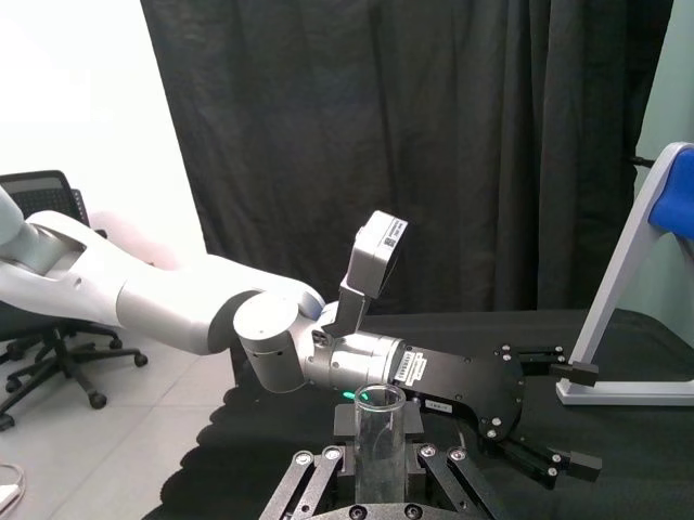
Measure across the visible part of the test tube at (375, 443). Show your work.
True size: about 1.7 cm
Opposite edges: (355, 443), (405, 443)
Size in pixels = 405 - 355 = 50 px
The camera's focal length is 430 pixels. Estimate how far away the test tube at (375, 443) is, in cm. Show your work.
Distance from the camera = focal length * true size / size in pixels = 430 * 1.7 / 50 = 14.6 cm
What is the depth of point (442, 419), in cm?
46.9
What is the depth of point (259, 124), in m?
1.220
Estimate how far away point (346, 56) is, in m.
1.076
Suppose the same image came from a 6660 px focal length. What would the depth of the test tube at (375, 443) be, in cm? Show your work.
Distance from the camera = focal length * true size / size in pixels = 6660 * 1.7 / 50 = 226.4 cm
